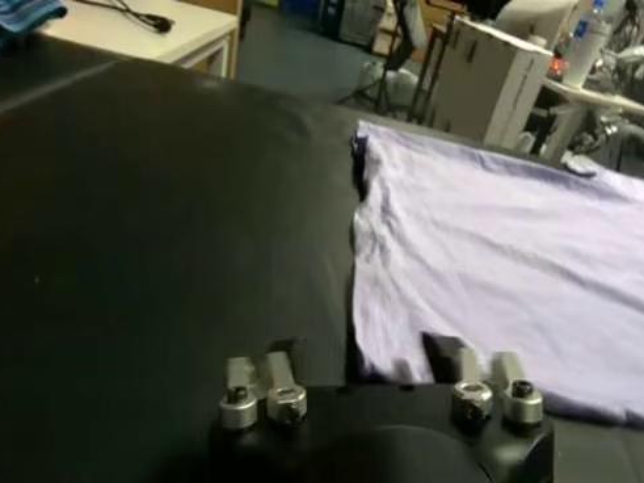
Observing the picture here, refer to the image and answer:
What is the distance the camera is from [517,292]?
1.005ft

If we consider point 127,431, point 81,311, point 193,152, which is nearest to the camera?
point 127,431

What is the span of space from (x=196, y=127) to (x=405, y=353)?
0.326 meters

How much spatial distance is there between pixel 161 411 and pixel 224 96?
44.1 cm

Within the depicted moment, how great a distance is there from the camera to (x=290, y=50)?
4.738m

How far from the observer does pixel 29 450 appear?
163 millimetres

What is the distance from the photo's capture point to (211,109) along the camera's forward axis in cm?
50.1

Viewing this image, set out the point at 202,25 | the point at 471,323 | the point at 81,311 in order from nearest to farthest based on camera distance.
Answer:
the point at 81,311 → the point at 471,323 → the point at 202,25

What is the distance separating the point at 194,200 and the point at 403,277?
0.551 ft

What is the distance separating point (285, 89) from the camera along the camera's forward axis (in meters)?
3.504

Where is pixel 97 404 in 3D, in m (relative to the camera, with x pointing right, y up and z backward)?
(-0.092, -0.067, -0.182)

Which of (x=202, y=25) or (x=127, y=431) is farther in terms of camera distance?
(x=202, y=25)

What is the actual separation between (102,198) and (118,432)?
18.6 centimetres

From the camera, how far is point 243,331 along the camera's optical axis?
0.762ft

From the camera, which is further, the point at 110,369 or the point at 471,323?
the point at 471,323

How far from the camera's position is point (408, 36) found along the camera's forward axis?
11.589 feet

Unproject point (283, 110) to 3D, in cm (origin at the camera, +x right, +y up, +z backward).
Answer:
(-4.7, 16.5, -54.9)

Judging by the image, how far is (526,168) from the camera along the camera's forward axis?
0.526 m

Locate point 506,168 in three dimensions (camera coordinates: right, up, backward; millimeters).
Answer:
(230, 90, -520)

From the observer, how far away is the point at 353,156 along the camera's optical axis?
18.59 inches

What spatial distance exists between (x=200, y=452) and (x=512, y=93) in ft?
4.378

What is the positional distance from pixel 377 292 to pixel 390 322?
0.026 meters
